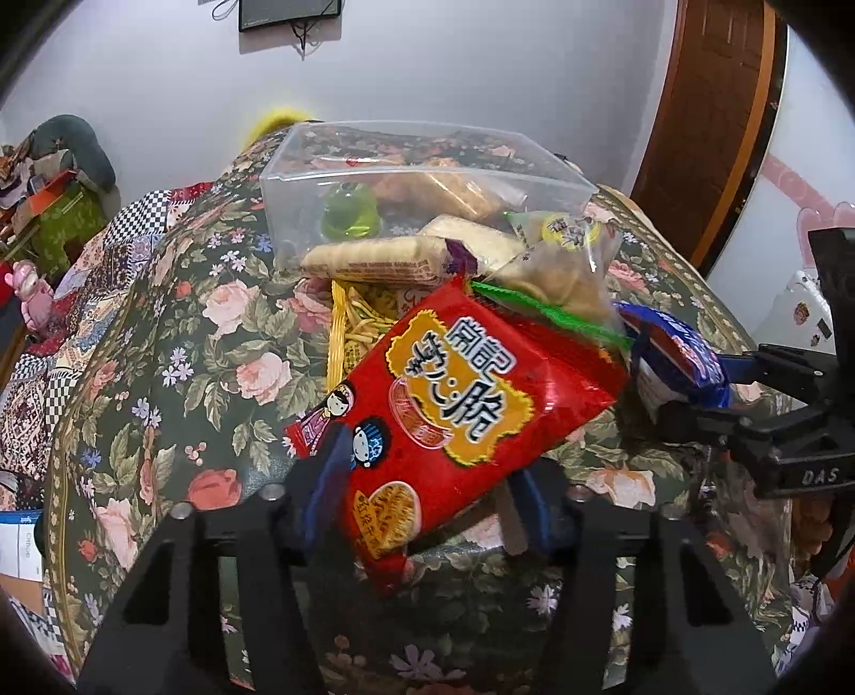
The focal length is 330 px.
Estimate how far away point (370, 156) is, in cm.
30.6
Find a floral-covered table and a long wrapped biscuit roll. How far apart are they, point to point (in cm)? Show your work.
Floral-covered table: at (177, 332), depth ≈ 17.0 cm
Long wrapped biscuit roll: at (374, 260), depth ≈ 15.1 cm
Offset across the image ≈ 14.4 cm
Depth offset = 17.0 − 15.1 = 1.9 cm
Distance = √(offset across the image² + depth offset²) = √(14.4² + 1.9²) = 14.5 cm
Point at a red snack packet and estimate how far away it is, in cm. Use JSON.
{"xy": [455, 412], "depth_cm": 9.5}
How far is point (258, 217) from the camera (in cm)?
26.2
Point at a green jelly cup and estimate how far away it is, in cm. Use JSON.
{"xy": [350, 214], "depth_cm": 20.6}
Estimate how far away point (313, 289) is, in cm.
21.2
